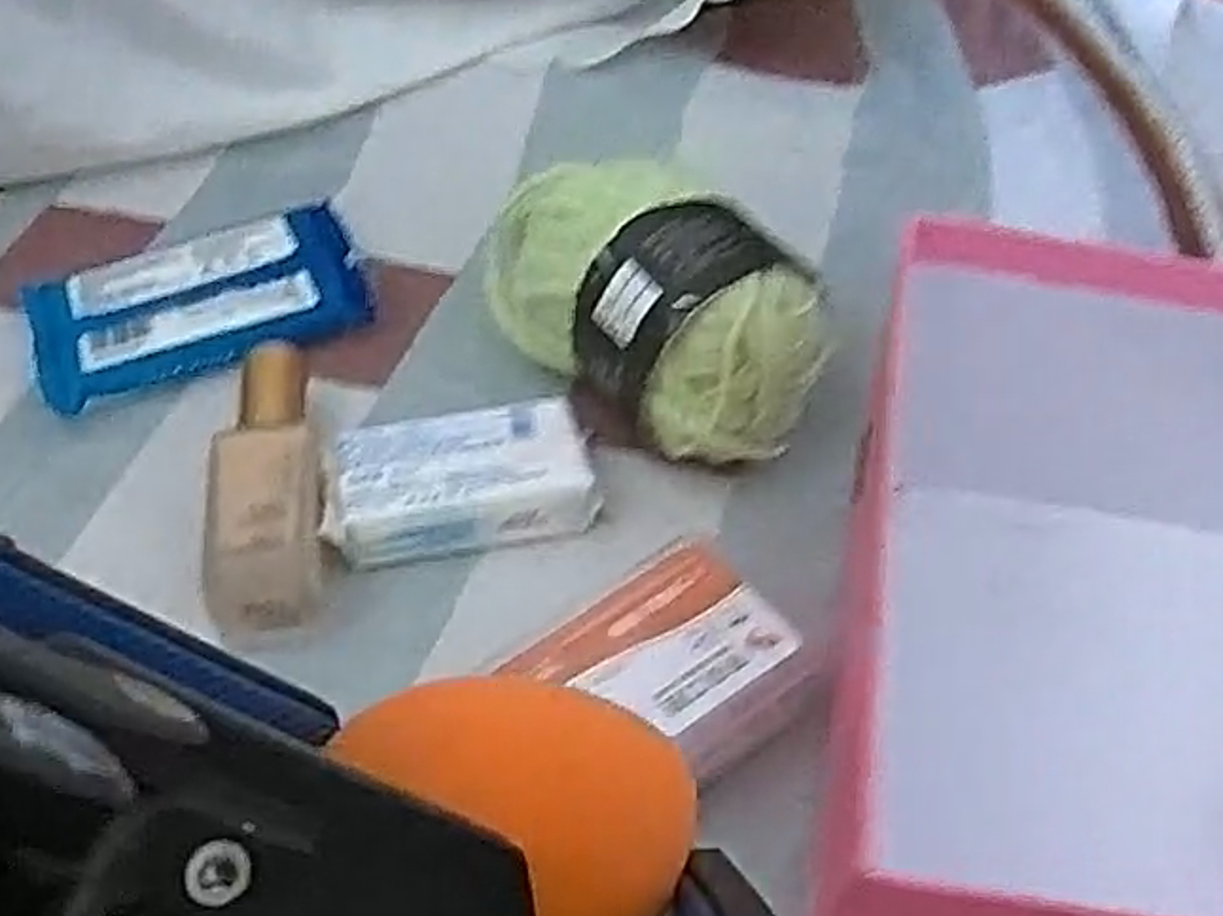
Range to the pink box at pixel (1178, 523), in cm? Roughly 43.1 centimeters from the viewpoint.
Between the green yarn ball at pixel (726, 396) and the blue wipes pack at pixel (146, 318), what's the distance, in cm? It comes to 22.4 centimeters.
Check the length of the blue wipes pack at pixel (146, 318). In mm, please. Roughly 131 millimeters.
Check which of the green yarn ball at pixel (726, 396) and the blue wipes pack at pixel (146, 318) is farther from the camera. The farther one is the blue wipes pack.
